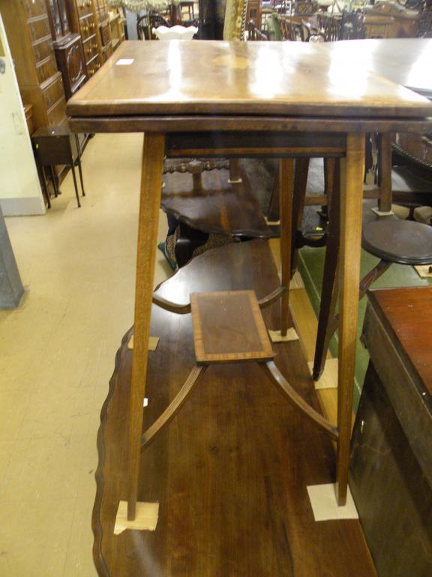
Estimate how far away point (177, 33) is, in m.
3.066
